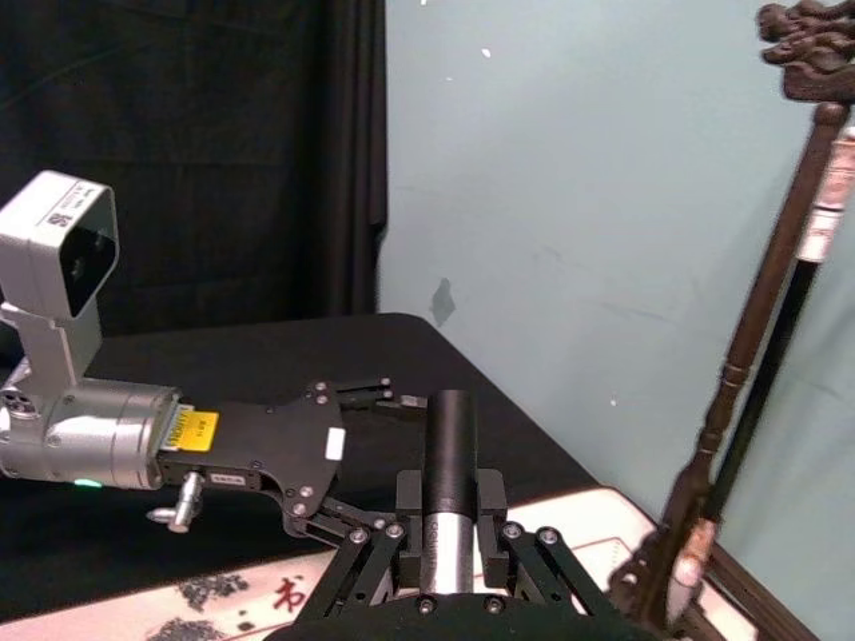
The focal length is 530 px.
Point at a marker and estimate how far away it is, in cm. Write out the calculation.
Location: (450, 448)
Edges: (422, 491), (475, 492)
Apparent span = sqrt((475 - 422)^2 + (492 - 491)^2) = 53 px
Actual span: about 1.6 cm
Depth = focal length * actual span / apparent span = 530 * 1.6 / 53 = 16.0 cm
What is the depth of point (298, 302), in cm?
97.6
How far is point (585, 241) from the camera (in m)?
0.49
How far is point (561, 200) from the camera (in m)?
0.51
